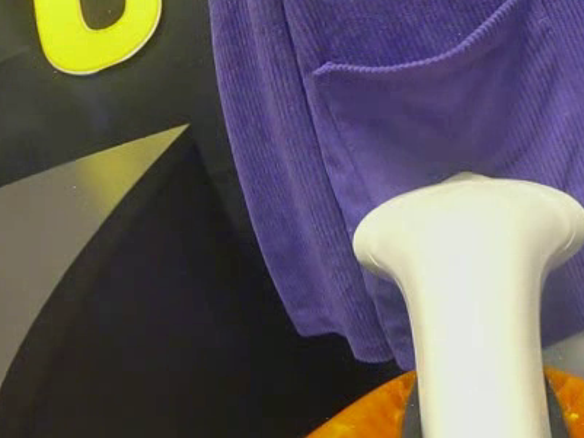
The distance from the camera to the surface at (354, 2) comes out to 21.8 centimeters.
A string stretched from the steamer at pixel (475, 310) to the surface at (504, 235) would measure 3.2 centimeters.
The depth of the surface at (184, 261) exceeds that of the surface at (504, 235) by 14.4 centimeters.
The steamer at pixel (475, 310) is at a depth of 12.4 centimeters.
